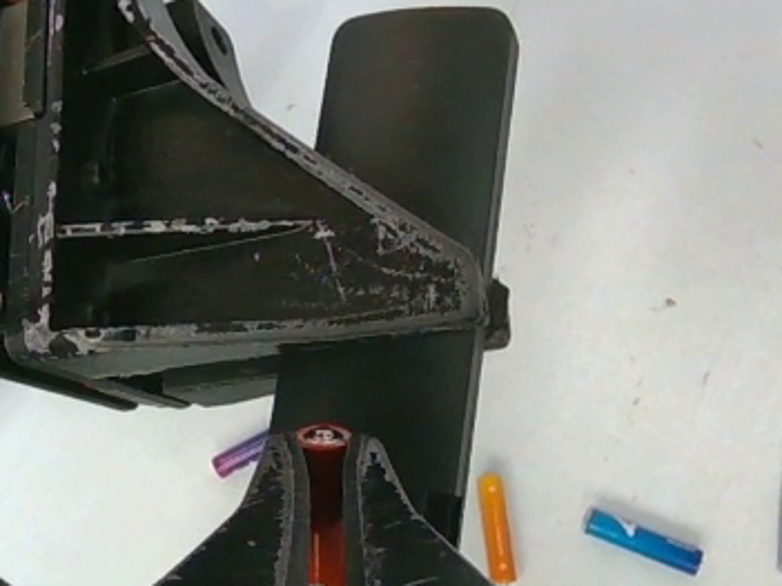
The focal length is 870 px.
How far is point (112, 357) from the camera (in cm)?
16.4
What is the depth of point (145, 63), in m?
0.177
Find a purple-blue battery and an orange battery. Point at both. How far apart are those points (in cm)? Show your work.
Purple-blue battery: at (676, 555), depth ≈ 32.5 cm
Orange battery: at (489, 489), depth ≈ 35.4 cm
Difference across the image ≈ 6.9 cm
Depth difference = 35.4 - 32.5 = 2.9 cm
Straight-line distance = √(difference across the image² + depth difference²) = √(6.9² + 2.9²) = 7.5 cm
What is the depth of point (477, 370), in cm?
16.1
